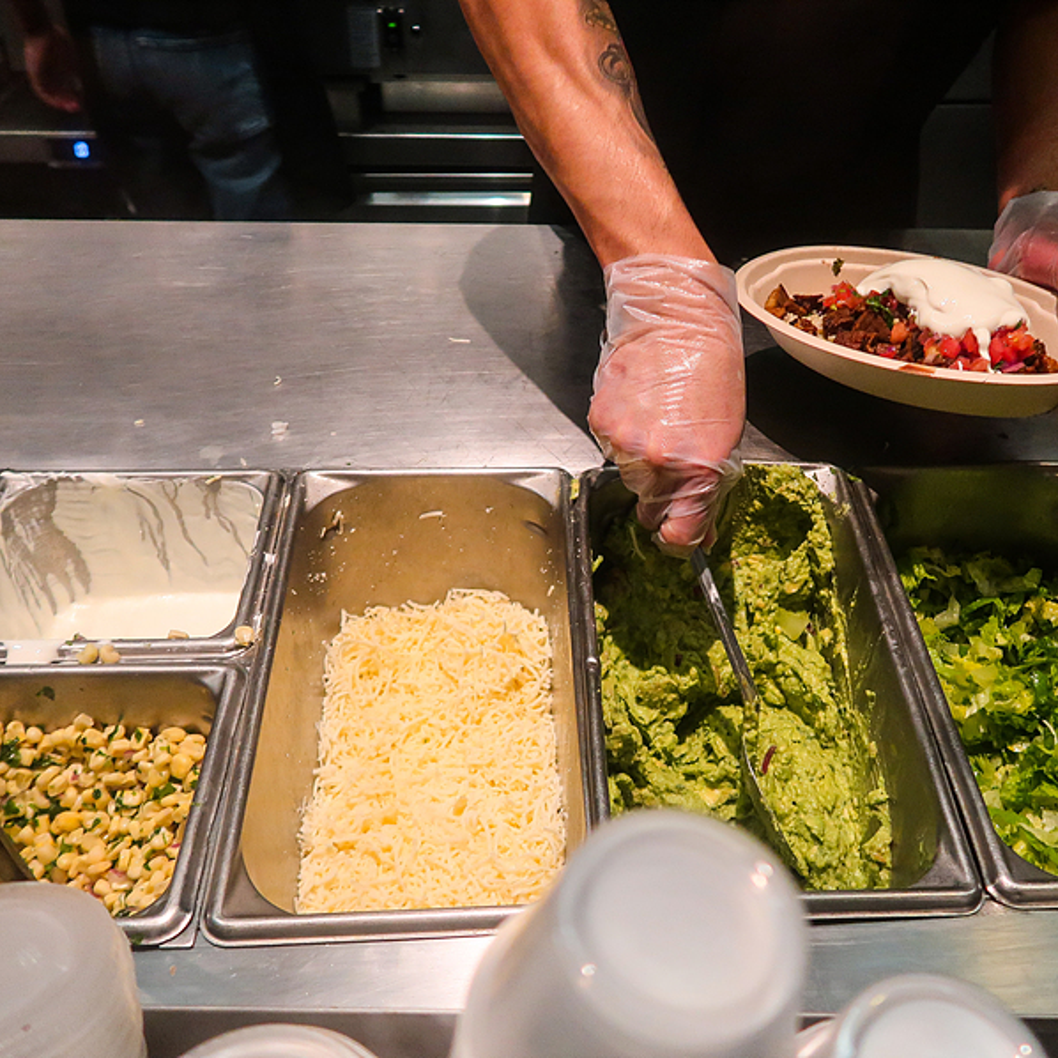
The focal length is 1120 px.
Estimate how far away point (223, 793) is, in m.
0.497
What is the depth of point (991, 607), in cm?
69.1
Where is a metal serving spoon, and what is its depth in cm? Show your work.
Location: (747, 706)
Opposite edges: (697, 547), (800, 876)
Span in the image = sqrt((800 - 697)**2 + (876 - 547)**2) = 345 px
True span ~ 18.8 cm
Depth = focal length * true span / span in the image = 1120 * 18.8 / 345 = 61.0 cm
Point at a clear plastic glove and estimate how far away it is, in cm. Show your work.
Location: (671, 390)
Opposite edges: (660, 255), (678, 552)
Span in the image = sqrt((678 - 660)**2 + (552 - 255)**2) = 298 px
True span ~ 16.2 cm
Depth = focal length * true span / span in the image = 1120 * 16.2 / 298 = 60.9 cm
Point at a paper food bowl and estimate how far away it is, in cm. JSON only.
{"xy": [908, 374], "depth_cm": 64.9}
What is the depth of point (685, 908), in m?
0.241
